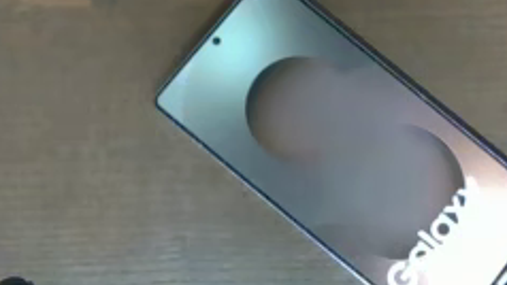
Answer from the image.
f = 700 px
Prompt: I'd like to know the width of the phone. Tell me briefly.
Response: The true width of the phone is 3.1 inches.

Prompt: Find the depth of the phone. Tell me briefly.
Response: From the viewpoint of this photo, the phone is 11.6 inches away.

Prompt: How long is the phone, as best you can tell? Tell me briefly.
Response: A ruler laid along the phone would read about 6.3 inches.

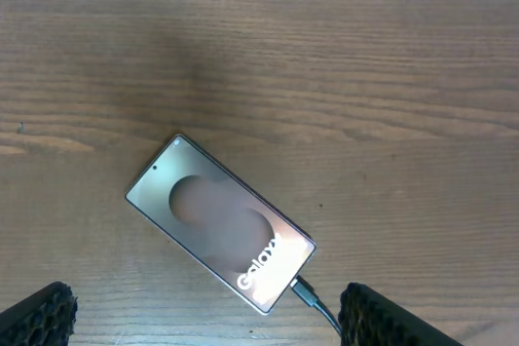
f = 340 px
Prompt: Find the depth of the phone. Tell me briefly.
Response: From the viewpoint of this photo, the phone is 11.6 inches away.

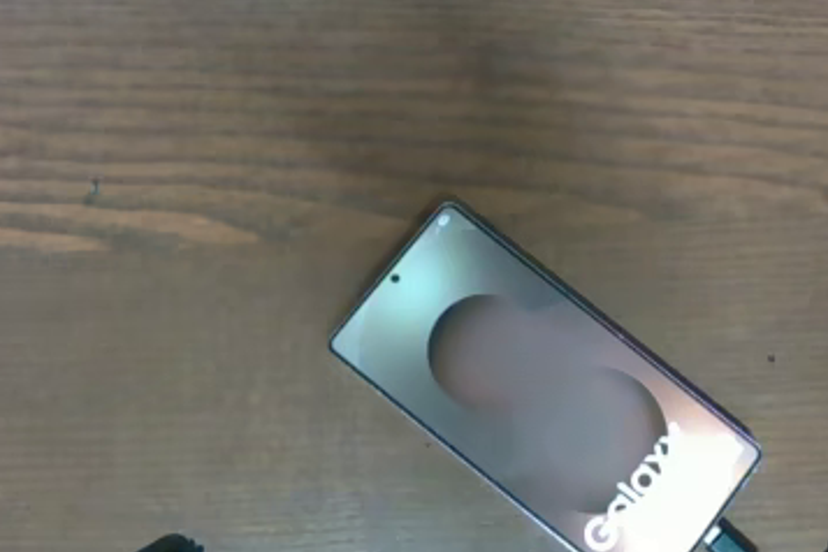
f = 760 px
Prompt: Find the depth of the phone. Tell me briefly.
Response: From the viewpoint of this photo, the phone is 11.6 inches away.

